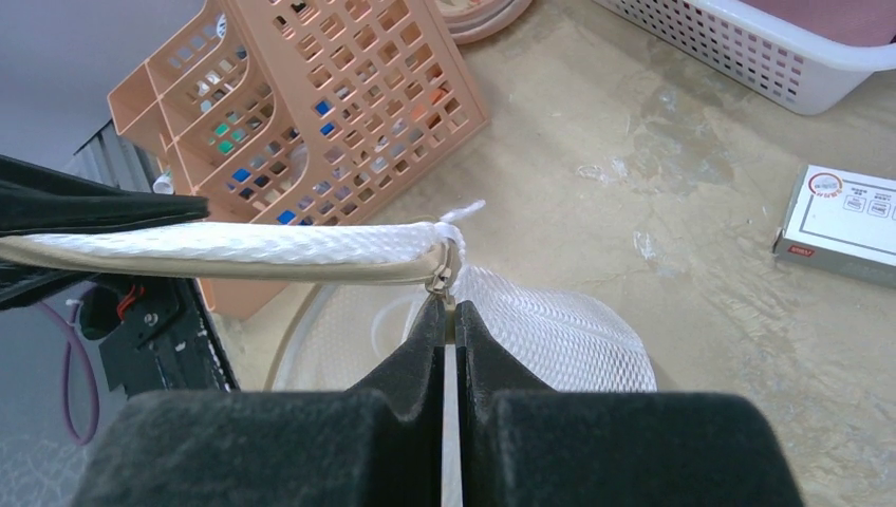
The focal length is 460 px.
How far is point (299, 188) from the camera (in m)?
0.373
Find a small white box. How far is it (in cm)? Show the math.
Pixel: (838, 231)
Edge pixels: (833, 271), (857, 174)
Size in pixels = sqrt((857 - 833)^2 + (271 - 174)^2) = 100 px
True size ≈ 6.1 cm
Distance = focal length * true size / size in pixels = 460 * 6.1 / 100 = 28.1 cm
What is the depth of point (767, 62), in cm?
29.8
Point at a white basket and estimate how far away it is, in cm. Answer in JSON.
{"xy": [729, 39], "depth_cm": 30.9}
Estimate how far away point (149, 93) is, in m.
0.546
